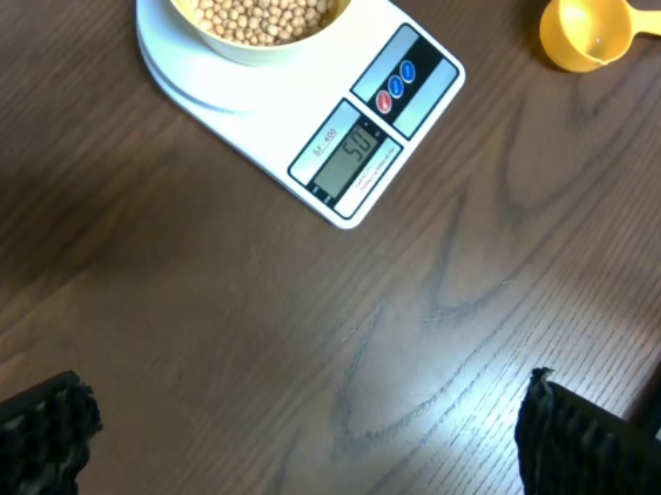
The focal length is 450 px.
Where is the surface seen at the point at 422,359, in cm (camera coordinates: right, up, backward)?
(6.5, -8.0, -32.2)

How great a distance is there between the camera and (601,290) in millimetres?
343

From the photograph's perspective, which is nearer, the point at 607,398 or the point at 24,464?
the point at 24,464

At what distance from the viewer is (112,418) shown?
29.3 centimetres

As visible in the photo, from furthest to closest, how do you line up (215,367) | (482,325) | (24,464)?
(482,325)
(215,367)
(24,464)

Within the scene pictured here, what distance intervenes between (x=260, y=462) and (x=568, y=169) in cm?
31.2

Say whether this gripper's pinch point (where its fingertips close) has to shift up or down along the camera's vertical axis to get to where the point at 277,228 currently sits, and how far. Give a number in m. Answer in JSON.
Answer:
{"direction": "up", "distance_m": 0.047}

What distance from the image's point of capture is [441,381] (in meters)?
0.32

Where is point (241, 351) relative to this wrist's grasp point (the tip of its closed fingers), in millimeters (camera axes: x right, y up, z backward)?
(-57, -38, -212)

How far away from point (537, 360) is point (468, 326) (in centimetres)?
5.7

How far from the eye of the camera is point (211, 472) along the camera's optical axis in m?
0.30

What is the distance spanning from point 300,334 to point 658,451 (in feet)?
0.85

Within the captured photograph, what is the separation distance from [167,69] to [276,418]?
0.24 meters

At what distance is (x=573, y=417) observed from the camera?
8.2 centimetres

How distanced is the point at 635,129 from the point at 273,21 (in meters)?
0.29

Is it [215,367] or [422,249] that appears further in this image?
[422,249]

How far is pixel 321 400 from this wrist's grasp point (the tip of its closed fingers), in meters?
0.23

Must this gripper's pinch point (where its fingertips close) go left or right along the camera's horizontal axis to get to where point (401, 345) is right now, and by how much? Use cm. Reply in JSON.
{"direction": "right", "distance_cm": 5.5}

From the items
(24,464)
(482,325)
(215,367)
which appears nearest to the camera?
(24,464)

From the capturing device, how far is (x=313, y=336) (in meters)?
0.31

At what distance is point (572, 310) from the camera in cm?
33.9

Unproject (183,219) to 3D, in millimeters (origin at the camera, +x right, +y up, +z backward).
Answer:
(-104, 20, -312)

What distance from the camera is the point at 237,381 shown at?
30.5 cm

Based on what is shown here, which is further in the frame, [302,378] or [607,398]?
[607,398]

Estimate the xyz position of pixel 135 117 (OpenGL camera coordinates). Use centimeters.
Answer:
(-14.0, 9.3, -31.5)

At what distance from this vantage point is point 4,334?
0.952 ft
